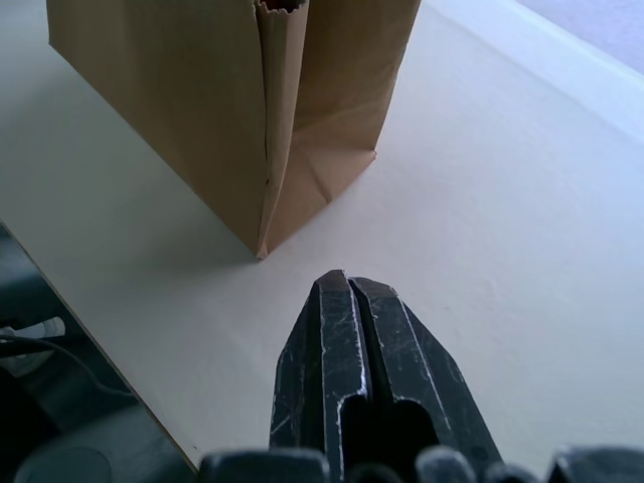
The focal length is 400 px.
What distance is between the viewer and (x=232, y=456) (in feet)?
0.156

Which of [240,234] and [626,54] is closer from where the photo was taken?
[240,234]

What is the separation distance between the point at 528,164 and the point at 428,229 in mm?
86

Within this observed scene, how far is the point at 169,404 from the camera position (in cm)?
18.8

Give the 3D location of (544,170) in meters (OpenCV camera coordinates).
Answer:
(0.147, -0.046, 0.255)

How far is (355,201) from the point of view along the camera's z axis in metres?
0.241

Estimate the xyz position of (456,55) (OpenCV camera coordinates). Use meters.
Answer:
(0.102, -0.136, 0.288)

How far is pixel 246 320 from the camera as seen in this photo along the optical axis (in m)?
0.208

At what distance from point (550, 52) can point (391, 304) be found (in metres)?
0.310

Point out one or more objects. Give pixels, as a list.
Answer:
- bag [200,91]

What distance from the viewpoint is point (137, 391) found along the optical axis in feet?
0.622

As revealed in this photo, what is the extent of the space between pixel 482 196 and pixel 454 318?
0.267 ft

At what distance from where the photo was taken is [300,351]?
67 millimetres

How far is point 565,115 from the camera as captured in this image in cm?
27.3

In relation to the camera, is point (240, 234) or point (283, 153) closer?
point (283, 153)

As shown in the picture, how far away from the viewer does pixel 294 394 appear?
6.1 centimetres

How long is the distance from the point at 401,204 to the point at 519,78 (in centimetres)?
14.0

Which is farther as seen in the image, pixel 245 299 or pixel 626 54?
pixel 626 54
